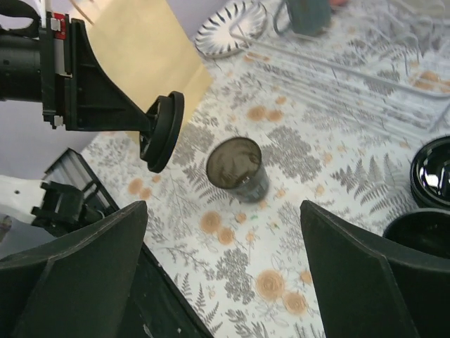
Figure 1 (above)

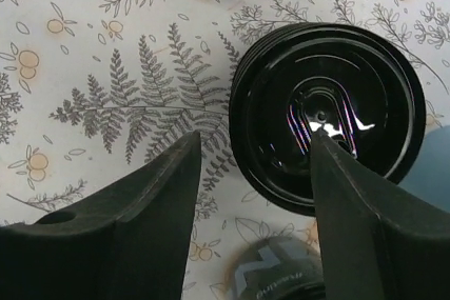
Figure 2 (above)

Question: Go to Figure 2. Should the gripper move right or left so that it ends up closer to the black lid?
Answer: right

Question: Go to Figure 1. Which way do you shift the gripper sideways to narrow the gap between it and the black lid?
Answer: right

